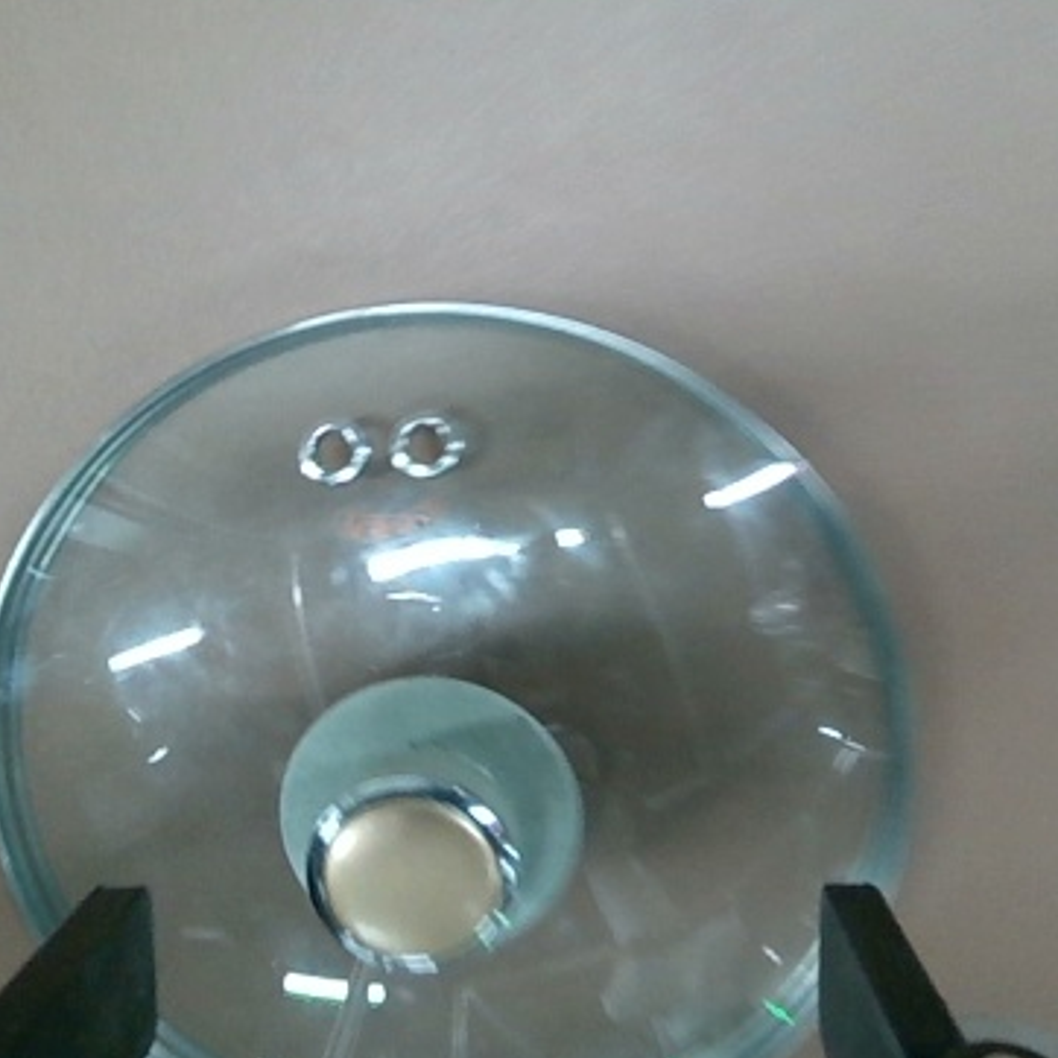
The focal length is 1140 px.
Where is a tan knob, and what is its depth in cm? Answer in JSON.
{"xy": [413, 875], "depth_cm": 23.8}
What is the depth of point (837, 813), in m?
0.29
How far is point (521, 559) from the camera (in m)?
0.28
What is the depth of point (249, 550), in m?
0.28
